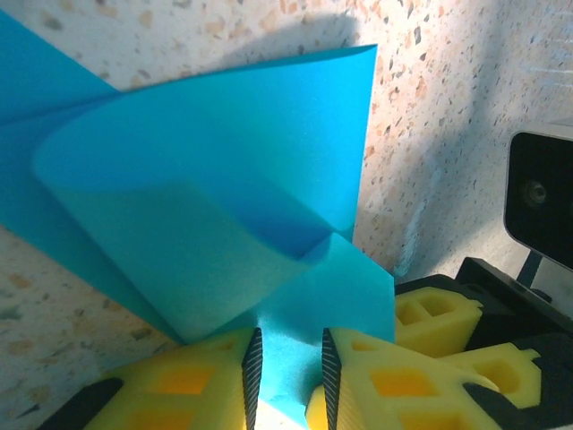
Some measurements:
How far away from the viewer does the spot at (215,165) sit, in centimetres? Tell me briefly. The camera sees the spot at (215,165) at a depth of 6.1 centimetres.
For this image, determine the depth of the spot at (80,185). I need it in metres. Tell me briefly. The spot at (80,185) appears at a camera distance of 0.047 metres.
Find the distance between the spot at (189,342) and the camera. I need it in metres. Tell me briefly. The spot at (189,342) has a depth from the camera of 0.077 metres.
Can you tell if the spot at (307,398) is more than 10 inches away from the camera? Nope
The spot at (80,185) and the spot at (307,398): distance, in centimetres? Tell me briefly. The estimated distance from the spot at (307,398) to the spot at (80,185) is 9.4 centimetres.
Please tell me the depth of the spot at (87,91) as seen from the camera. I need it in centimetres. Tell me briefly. The spot at (87,91) has a depth from the camera of 4.5 centimetres.
